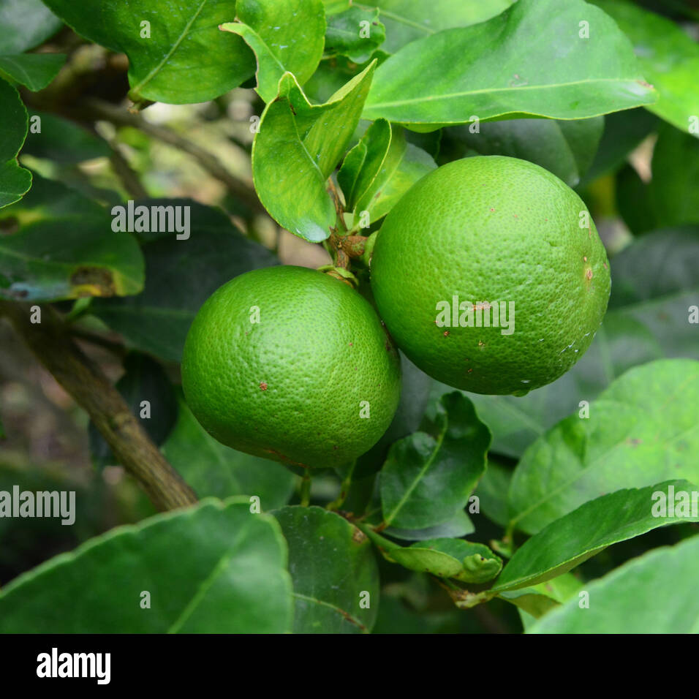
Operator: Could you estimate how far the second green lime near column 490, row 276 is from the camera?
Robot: roughly 249 mm
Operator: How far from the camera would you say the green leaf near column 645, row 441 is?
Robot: roughly 317 mm
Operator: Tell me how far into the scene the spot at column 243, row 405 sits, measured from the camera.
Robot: roughly 252 mm
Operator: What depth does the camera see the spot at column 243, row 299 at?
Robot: roughly 256 mm
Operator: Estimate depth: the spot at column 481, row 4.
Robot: roughly 302 mm
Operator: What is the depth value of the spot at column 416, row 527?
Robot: roughly 296 mm
